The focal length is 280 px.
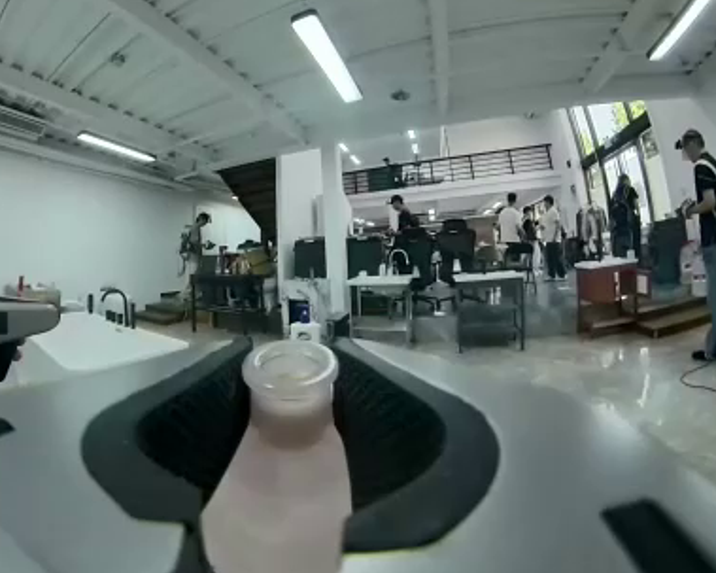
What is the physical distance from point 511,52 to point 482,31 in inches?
22.08

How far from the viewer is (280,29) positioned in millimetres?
1679

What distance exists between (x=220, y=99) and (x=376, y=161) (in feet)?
14.822

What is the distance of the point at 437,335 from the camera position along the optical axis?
3.964 meters

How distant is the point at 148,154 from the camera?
324.6 cm

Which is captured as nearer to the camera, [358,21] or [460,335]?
[358,21]

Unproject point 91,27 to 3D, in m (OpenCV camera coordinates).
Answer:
(-2.095, -1.970, 1.018)

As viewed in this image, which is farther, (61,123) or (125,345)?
(61,123)

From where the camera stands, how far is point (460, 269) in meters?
4.025

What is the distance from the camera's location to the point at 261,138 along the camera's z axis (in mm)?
3863

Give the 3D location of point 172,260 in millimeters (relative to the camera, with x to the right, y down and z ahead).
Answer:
(-3896, -390, 5307)

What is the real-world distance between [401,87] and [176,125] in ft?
10.374

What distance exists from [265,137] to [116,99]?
7.412ft

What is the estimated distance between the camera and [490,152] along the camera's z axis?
18.836ft

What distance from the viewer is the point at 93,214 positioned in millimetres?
3591

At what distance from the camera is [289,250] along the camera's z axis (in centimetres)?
448.9

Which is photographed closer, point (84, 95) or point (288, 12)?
point (288, 12)
